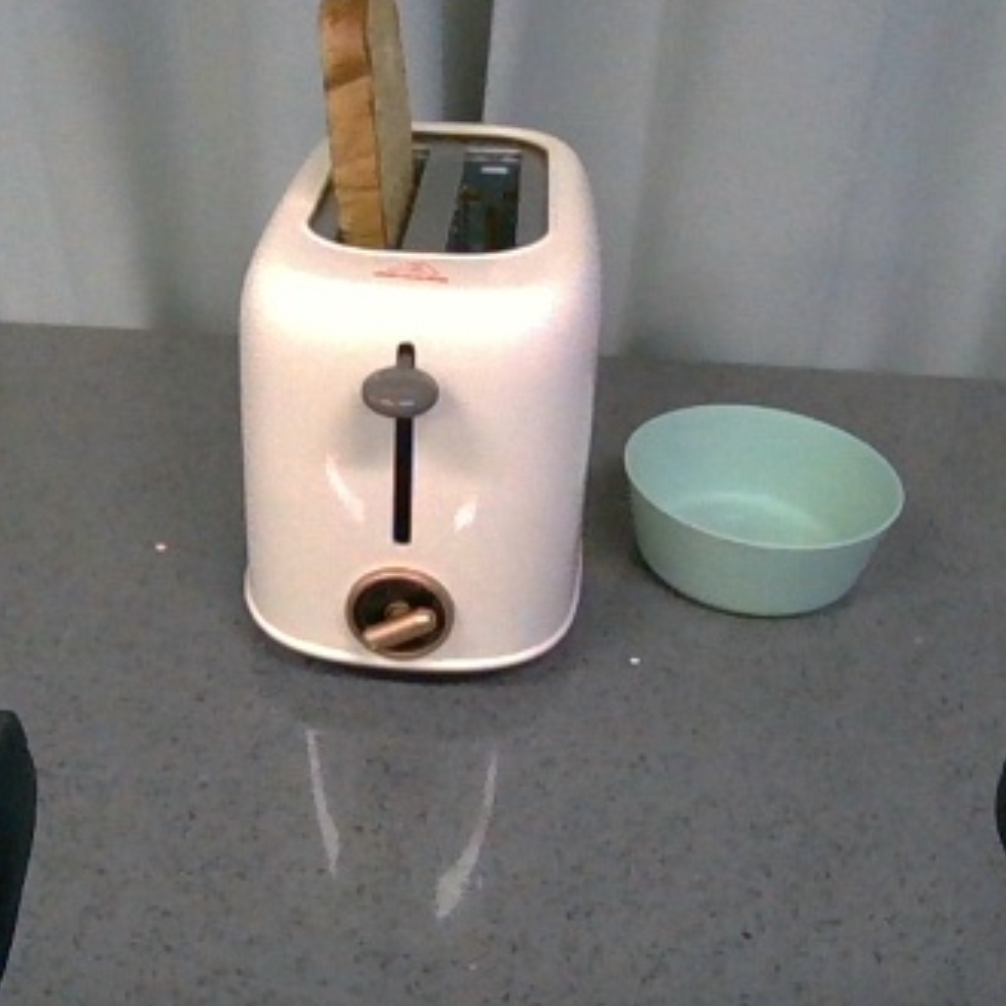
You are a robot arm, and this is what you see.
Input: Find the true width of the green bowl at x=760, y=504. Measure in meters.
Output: Something like 0.115 m.
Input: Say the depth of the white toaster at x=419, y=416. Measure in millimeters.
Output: The white toaster at x=419, y=416 sits about 378 mm away.
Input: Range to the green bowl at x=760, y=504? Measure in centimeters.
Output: 58.3 cm, roughly.
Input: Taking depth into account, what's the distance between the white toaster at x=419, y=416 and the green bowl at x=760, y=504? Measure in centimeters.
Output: That's roughly 26.6 cm.
